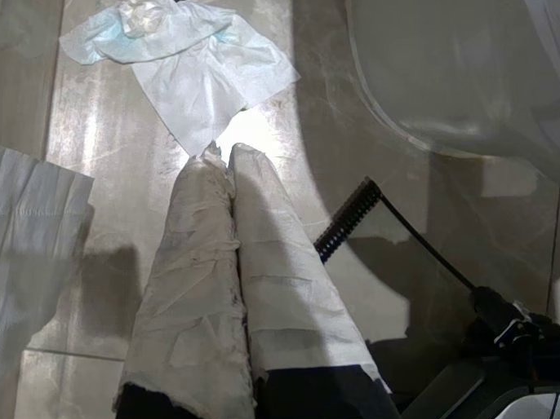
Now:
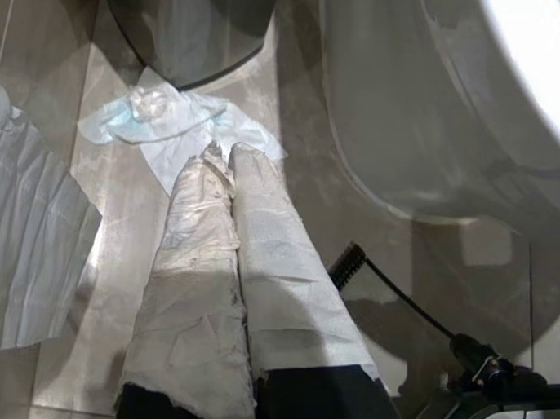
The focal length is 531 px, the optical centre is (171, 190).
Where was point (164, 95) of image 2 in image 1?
[159, 7]
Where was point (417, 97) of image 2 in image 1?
[467, 23]
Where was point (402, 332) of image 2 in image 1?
[413, 273]
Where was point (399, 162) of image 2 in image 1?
[429, 91]
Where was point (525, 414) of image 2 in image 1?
[556, 398]
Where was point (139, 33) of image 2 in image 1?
out of view
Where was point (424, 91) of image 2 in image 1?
[480, 19]
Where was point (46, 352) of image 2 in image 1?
hidden
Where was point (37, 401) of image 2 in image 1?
[30, 344]
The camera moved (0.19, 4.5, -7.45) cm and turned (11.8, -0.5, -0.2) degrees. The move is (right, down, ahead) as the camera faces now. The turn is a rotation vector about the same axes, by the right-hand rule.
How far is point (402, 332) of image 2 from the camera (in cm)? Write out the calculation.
Match in image 1: (413, 273)
Lens distortion: small
With the camera's turn undone = (413, 273) rotated by (-11.8, 0.5, 0.2) degrees = (432, 392)
Parallax in y = 392 − 332 = 60 px
Pixels from centre = 392 − 190 = 202 px
Depth = (focal length × move down − pixels from centre × move ahead) / parallax = (531 × 4.5 − 202 × (-7.45)) / 60 = (2389.5 − (-1504.9)) / 60 = 3894.4 / 60 = 64.9 cm
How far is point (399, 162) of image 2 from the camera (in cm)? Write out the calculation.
Match in image 1: (429, 91)
Lens distortion: small
With the camera's turn undone = (429, 91) rotated by (-11.8, 0.5, 0.2) degrees = (431, 202)
Parallax in y = 202 − 162 = 40 px
Pixels from centre = 202 − 190 = 12 px
Depth = (focal length × move down − pixels from centre × move ahead) / parallax = (531 × 4.5 − 12 × (-7.45)) / 40 = (2389.5 − (-89.4)) / 40 = 2478.9 / 40 = 62.0 cm
